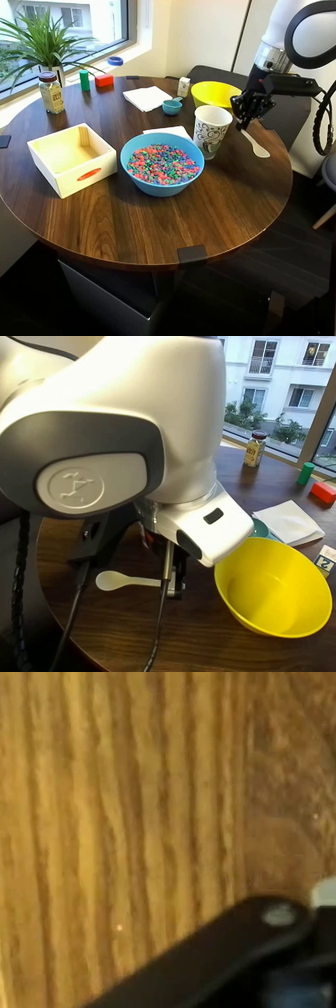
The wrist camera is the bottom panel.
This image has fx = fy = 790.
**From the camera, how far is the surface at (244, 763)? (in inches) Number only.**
7.6

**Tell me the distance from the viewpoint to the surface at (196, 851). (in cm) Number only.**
20.4

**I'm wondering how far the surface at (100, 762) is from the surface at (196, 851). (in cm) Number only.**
3.4

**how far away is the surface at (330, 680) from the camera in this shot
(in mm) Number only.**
181

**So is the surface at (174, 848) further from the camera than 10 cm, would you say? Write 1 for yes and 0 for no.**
1

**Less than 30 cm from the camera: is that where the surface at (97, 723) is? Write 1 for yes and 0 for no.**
1

